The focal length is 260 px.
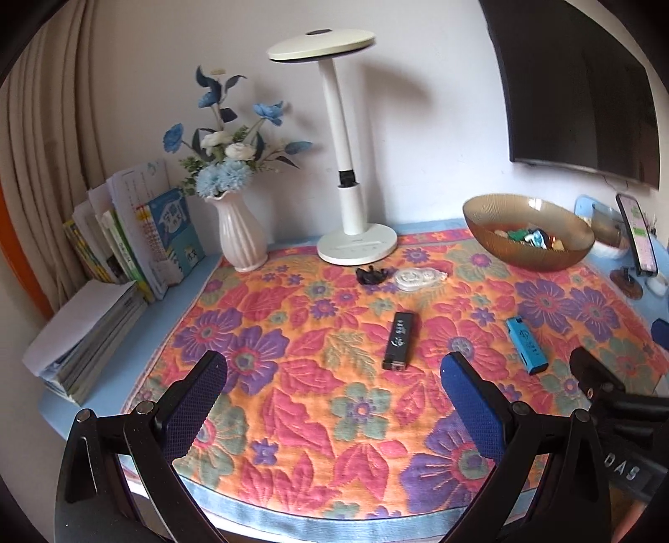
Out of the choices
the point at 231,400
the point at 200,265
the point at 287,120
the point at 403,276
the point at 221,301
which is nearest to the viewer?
the point at 231,400

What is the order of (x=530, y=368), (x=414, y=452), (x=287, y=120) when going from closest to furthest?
1. (x=414, y=452)
2. (x=530, y=368)
3. (x=287, y=120)

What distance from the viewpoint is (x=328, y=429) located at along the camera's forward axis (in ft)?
0.669

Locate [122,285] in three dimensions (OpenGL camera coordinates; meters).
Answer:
(-0.450, -0.015, -0.421)

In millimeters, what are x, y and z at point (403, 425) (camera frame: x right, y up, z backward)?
(63, -128, -191)

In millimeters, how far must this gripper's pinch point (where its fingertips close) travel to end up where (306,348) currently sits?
178

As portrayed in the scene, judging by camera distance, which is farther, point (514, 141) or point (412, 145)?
point (412, 145)

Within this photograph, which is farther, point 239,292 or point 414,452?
point 239,292

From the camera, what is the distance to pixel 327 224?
1.986ft

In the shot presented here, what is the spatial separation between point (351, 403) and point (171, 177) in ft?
2.172

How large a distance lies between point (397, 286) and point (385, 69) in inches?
18.08

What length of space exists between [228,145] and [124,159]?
429mm

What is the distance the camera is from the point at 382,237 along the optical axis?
486 millimetres

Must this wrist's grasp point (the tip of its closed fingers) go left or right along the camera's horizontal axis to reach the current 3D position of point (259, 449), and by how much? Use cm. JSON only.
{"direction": "left", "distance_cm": 6.6}

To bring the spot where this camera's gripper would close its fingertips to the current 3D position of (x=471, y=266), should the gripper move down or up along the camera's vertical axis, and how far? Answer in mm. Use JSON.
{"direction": "up", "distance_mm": 55}

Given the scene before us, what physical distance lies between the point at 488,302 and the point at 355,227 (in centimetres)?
29.9

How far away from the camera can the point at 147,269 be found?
45.7 cm

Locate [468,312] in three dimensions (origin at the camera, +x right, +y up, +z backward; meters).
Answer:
(0.176, -0.043, -0.295)

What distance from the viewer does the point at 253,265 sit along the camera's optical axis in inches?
19.62

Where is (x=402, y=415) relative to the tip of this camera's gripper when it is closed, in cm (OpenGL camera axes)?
(6.4, -8.8, -7.1)

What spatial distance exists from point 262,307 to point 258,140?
31.4cm

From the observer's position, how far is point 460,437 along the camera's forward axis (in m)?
0.167

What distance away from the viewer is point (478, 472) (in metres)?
0.134

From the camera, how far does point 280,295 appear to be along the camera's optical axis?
405mm

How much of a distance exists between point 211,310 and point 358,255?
0.270 metres

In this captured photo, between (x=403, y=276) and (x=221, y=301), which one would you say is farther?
(x=221, y=301)

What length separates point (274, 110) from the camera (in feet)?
1.282
